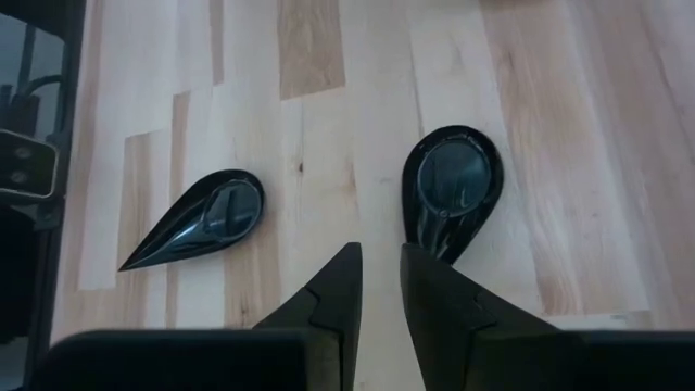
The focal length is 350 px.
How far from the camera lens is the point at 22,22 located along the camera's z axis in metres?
0.330

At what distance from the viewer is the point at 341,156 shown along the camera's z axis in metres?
0.216

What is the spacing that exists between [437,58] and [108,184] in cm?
25.2

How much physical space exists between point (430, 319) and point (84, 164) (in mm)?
304

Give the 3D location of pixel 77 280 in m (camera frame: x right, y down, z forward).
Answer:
(-0.196, 0.060, 0.253)

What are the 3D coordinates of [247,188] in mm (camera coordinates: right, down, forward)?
(-63, -6, 220)

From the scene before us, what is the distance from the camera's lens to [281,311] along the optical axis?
65mm

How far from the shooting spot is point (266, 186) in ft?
0.741

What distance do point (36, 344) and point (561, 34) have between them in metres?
0.401

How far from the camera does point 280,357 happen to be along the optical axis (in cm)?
3.6

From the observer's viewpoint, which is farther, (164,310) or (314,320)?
(164,310)

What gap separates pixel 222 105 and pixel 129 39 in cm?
12.0

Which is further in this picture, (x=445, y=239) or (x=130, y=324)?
(x=130, y=324)

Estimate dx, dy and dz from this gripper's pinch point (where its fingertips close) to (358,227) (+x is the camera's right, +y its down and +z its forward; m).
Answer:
(-0.004, -0.002, 0.094)

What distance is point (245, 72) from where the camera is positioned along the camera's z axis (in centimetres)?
25.0

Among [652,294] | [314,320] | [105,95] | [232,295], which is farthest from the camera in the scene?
[105,95]

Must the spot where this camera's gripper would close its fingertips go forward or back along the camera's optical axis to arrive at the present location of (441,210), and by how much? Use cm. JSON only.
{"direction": "forward", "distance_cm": 6.5}

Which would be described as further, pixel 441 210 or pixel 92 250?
pixel 92 250

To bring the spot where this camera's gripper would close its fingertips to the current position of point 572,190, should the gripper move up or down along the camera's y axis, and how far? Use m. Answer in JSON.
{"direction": "up", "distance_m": 0.022}

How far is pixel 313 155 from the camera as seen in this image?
22.1cm

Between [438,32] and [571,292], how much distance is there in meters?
0.164

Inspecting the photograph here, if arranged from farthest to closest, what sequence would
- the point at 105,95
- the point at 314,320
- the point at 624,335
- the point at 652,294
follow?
1. the point at 105,95
2. the point at 652,294
3. the point at 314,320
4. the point at 624,335

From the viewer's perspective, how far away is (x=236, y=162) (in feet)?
0.774

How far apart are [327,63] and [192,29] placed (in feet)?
0.400

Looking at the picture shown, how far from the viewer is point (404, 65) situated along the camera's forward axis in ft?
0.712

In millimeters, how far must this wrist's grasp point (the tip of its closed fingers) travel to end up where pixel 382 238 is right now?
90

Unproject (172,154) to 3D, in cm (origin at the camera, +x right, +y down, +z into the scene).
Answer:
(-12.6, -3.1, 25.2)
